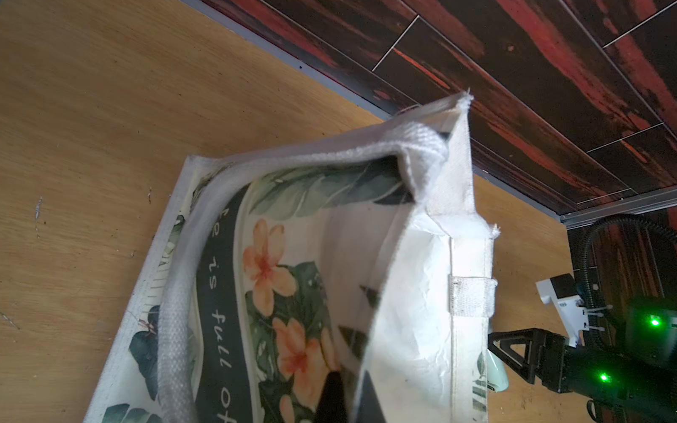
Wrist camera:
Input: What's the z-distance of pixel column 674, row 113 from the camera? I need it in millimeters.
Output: Pixel column 674, row 113 sits 475 mm from the camera.
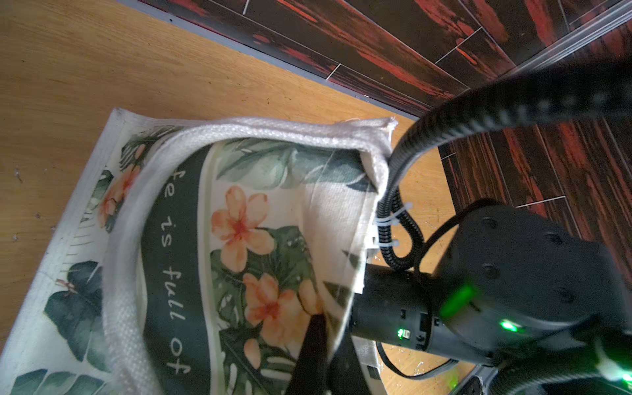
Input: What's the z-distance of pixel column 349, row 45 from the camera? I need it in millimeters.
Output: Pixel column 349, row 45 sits 489 mm from the camera.
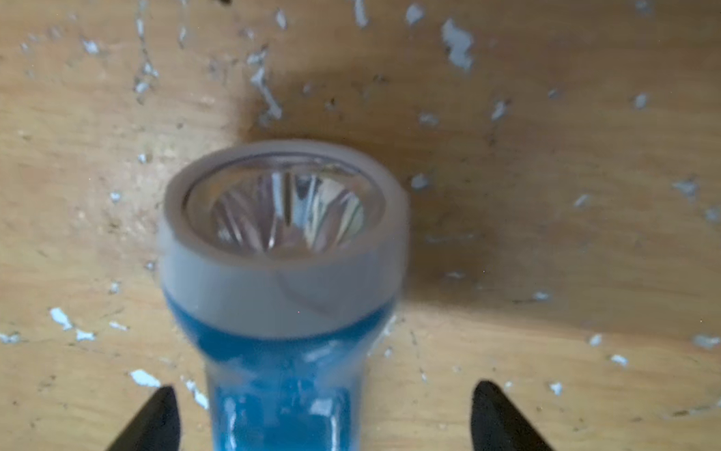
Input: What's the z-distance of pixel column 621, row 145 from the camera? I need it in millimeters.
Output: Pixel column 621, row 145 sits 111 mm from the camera.
